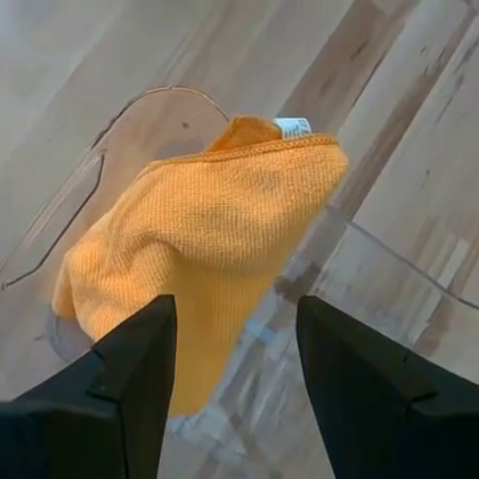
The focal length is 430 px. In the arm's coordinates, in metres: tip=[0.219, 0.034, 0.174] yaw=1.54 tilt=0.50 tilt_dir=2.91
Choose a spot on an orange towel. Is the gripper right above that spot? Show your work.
Orange towel: pixel (193, 246)
Where the gripper would land: (202, 312)
Gap right in the image ~ -0.006 m
Gap up in the image ~ 0.030 m
Image right, in the arm's axes = (cos(yaw), sin(yaw)) = (cos(1.54), sin(1.54)) = (0.031, 1.000)
Image up, in the arm's axes = (-sin(yaw), cos(yaw)) = (-1.000, 0.031)
Move = gap right * image right + gap up * image up = -0.006 * (0.031, 1.000) + 0.030 * (-1.000, 0.031) = (-0.030, -0.005) m
New position = tip + move = (0.219, 0.034) + (-0.030, -0.005) = (0.189, 0.029) m
Length of the move = sqrt((-0.030)**2 + (-0.005)**2) = 0.030 m
Lined up (within 0.02 m)? 0.030 >= 0.02, so no
